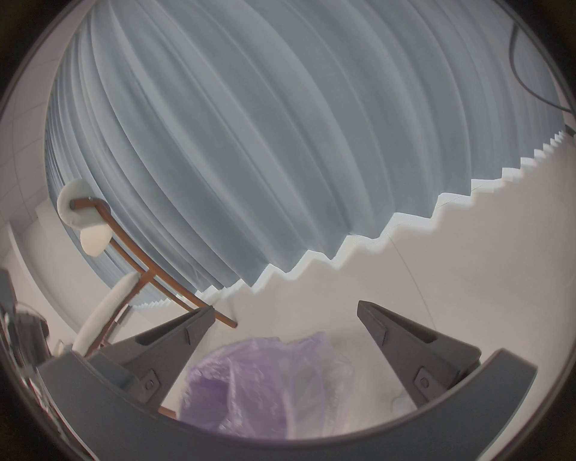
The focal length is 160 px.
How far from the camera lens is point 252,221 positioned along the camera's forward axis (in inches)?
20.36

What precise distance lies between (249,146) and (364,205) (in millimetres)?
401

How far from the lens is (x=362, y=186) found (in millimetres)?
405

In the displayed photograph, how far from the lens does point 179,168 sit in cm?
48.0

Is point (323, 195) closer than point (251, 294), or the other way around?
point (323, 195)

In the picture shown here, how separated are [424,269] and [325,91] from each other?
0.530m

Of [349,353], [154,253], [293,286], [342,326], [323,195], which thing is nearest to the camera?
[349,353]

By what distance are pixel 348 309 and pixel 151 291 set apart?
1.589m

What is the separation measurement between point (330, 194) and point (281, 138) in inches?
8.58

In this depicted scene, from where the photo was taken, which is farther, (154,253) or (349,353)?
(154,253)

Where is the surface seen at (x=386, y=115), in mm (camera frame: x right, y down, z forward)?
(260, -301, 304)

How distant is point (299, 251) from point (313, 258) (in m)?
0.071

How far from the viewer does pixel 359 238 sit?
57.2 cm

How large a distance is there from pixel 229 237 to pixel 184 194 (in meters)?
0.238

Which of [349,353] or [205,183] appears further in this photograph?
[205,183]

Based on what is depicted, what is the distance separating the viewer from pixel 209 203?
1.827ft

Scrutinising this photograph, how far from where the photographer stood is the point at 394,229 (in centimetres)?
50.1

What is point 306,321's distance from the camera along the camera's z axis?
42.9cm

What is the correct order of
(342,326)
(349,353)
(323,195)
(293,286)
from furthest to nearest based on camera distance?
(293,286), (323,195), (342,326), (349,353)

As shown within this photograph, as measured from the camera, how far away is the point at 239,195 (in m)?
0.476

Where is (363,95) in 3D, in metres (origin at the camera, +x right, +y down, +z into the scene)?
(0.194, -0.343, 0.290)

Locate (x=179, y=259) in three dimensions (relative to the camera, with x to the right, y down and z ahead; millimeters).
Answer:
(-583, 156, 737)

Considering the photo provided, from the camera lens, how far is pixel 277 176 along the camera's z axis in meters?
0.470
